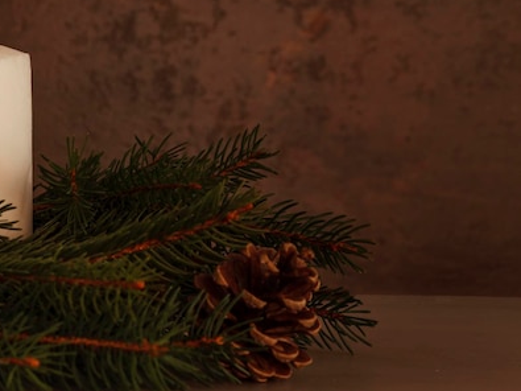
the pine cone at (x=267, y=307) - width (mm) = 44
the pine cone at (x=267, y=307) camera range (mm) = 755
